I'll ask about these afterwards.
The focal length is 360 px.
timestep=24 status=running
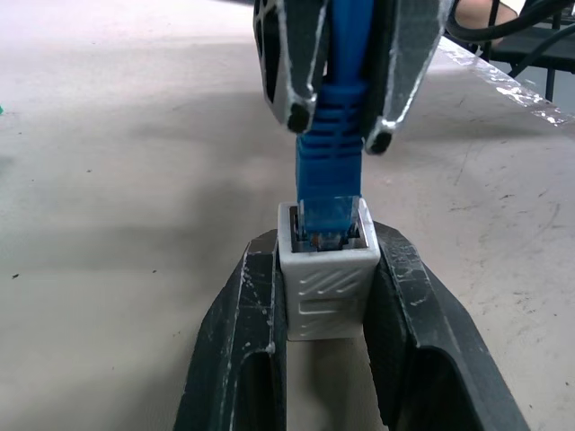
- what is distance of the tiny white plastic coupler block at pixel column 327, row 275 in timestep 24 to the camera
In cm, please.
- 7.4 cm.
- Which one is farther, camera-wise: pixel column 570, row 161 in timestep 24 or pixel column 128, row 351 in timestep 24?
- Pixel column 570, row 161 in timestep 24.
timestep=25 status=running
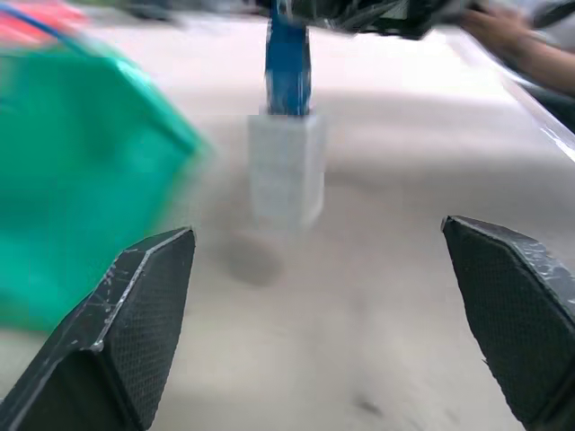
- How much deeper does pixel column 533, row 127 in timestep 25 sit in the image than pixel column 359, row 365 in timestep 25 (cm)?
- 16.8 cm.
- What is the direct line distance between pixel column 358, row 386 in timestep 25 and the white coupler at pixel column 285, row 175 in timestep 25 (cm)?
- 7.4 cm.
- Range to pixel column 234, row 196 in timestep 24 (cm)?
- 12.0 cm.
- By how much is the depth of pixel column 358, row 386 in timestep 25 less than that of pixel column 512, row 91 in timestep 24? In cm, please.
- 8.3 cm.
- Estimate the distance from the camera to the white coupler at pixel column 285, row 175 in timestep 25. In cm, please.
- 12.3 cm.
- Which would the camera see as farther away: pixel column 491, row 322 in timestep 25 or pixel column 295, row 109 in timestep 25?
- Pixel column 295, row 109 in timestep 25.
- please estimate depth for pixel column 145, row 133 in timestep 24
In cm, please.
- 14.7 cm.
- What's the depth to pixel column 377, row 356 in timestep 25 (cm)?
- 12.2 cm.
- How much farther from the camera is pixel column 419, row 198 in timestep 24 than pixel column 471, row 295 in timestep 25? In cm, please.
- 3.5 cm.
